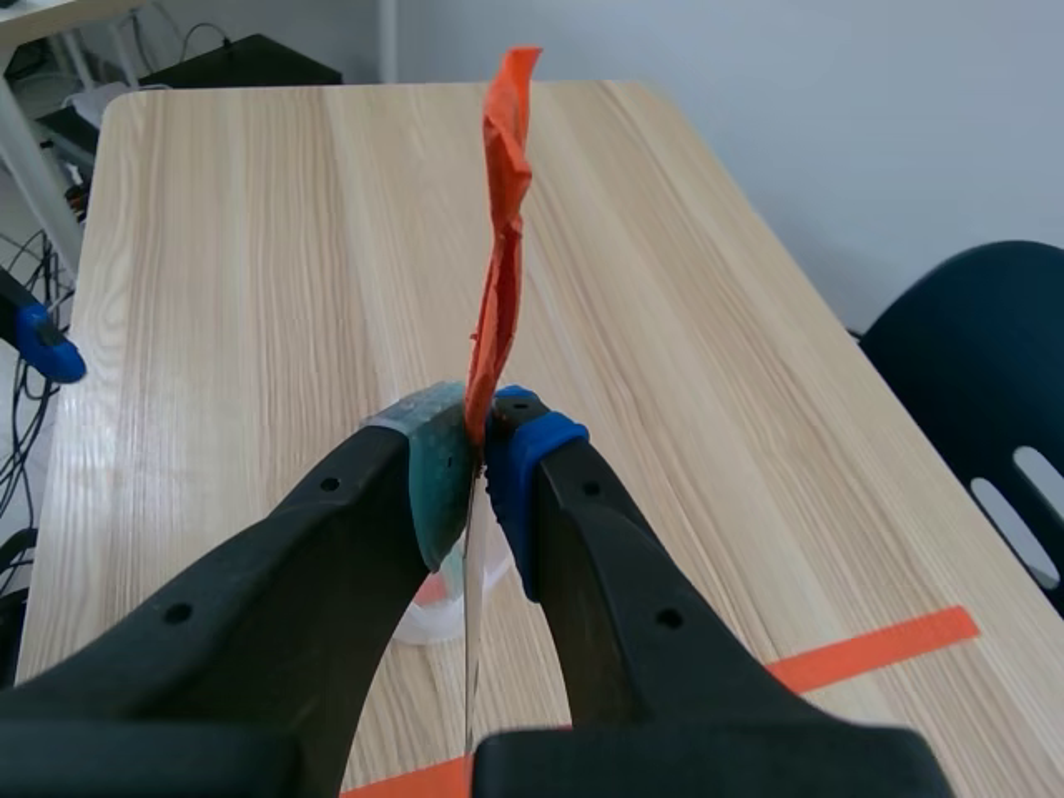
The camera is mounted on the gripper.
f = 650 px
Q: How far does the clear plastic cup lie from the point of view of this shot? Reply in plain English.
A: It's about 14.4 inches away.
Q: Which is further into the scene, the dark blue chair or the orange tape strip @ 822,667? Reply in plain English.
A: The dark blue chair sits farther back.
